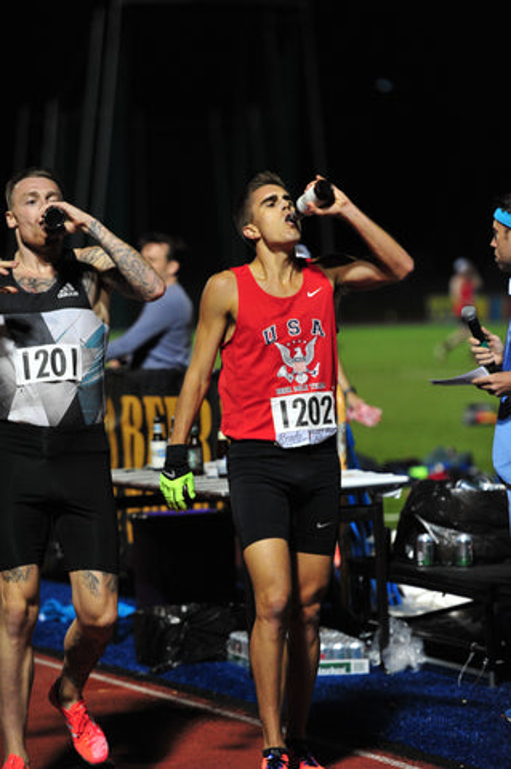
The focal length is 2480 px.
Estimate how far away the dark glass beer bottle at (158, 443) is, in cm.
1527.7
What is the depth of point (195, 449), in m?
14.648
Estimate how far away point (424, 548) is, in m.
13.402
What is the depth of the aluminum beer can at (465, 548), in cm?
1328.9
